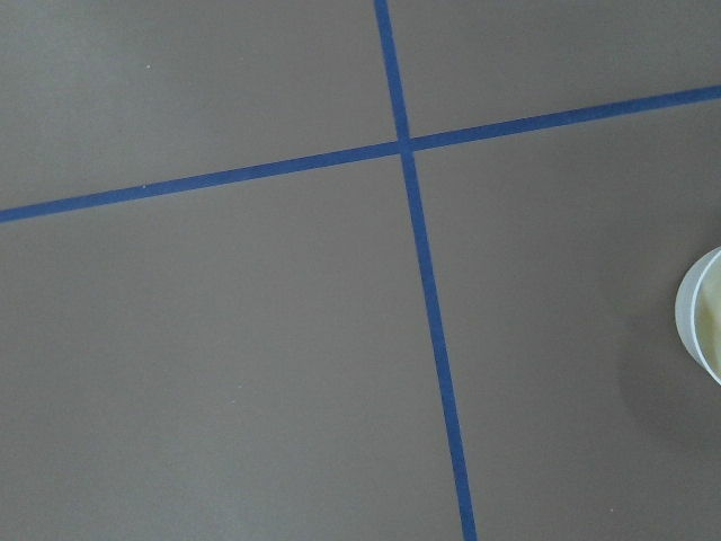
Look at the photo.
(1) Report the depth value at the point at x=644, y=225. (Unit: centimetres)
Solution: 37.6
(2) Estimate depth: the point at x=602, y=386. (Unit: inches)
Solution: 15.0
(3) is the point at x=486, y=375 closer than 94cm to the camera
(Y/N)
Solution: Y
